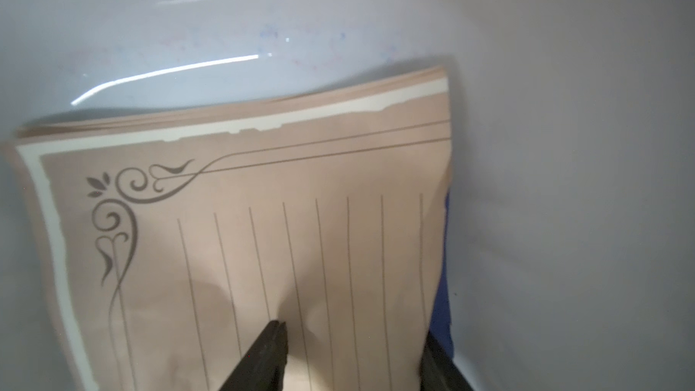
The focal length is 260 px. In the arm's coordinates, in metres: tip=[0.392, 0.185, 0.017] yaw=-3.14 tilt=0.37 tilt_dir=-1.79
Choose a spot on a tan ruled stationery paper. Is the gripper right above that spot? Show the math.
Tan ruled stationery paper: pixel (213, 220)
Spot straight below the gripper: (348, 333)
Offset right in the picture ≈ -0.045 m
Offset up in the picture ≈ 0.041 m
Picture right, in the arm's axes = (cos(yaw), sin(yaw)) = (cos(-3.14), sin(-3.14)) = (-1.000, -0.002)
Picture up, in the arm's axes = (-sin(yaw), cos(yaw)) = (0.002, -1.000)
Move = offset right * picture right + offset up * picture up = -0.045 * (-1.000, -0.002) + 0.041 * (0.002, -1.000) = (0.045, -0.041) m
New position = tip + move = (0.392, 0.185) + (0.045, -0.041) = (0.437, 0.144) m
Length of the move = sqrt(0.045^2 + (-0.041)^2) = 0.061 m
Lined up (within 0.02 m)? 0.061 >= 0.02, so no
